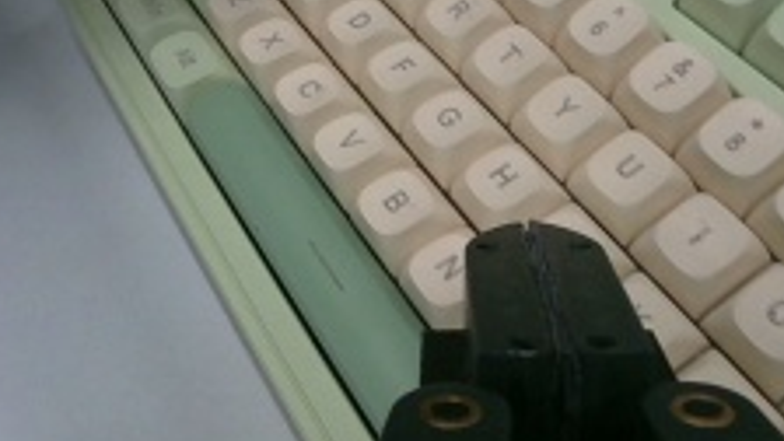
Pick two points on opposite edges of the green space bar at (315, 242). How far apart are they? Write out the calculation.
Real span ≈ 1.7 cm
Opposite edges: (273, 269), (347, 222)
Span in pixels = √((347 − 273)² + (269 − 222)²) = 88 px
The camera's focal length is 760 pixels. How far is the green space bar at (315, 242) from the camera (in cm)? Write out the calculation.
Depth = focal length × real span ÷ span in pixels = 760 × 1.7 ÷ 88 = 14.7 cm
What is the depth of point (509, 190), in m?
0.145
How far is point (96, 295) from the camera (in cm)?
18.5
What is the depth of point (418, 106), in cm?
15.9
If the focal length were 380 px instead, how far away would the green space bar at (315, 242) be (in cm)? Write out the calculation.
Depth = focal length × real span ÷ span in pixels = 380 × 1.7 ÷ 88 = 7.3 cm
